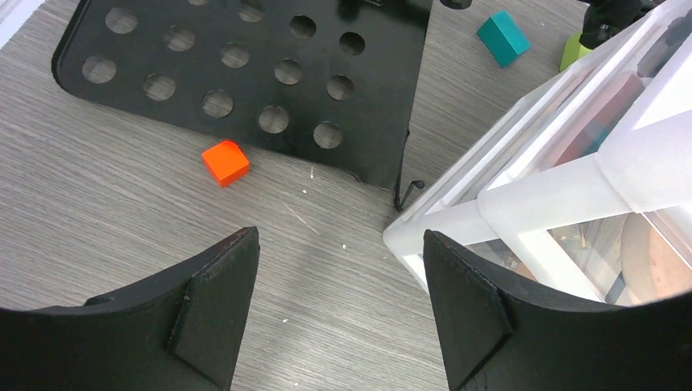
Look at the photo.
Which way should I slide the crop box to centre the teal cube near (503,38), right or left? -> right
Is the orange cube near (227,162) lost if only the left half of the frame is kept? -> no
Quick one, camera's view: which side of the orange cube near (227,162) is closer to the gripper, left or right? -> right
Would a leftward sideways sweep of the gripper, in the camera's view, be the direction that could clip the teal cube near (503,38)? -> no
